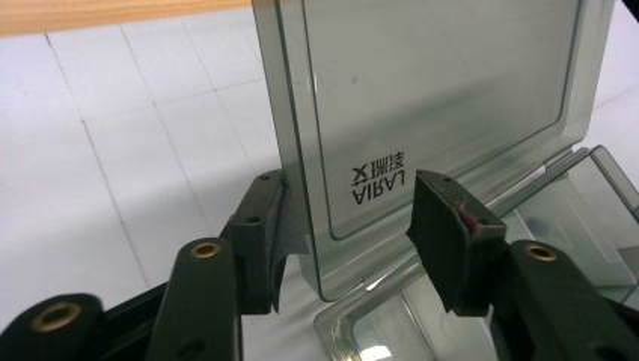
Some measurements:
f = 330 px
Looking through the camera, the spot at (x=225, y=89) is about 172 millimetres away.
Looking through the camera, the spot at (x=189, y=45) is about 175 millimetres away.
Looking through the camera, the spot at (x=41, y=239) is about 123 millimetres away.
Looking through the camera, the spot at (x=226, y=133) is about 163 millimetres away.
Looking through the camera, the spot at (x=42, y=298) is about 118 millimetres away.
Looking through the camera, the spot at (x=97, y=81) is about 152 millimetres away.
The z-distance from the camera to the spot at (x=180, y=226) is 141 millimetres.
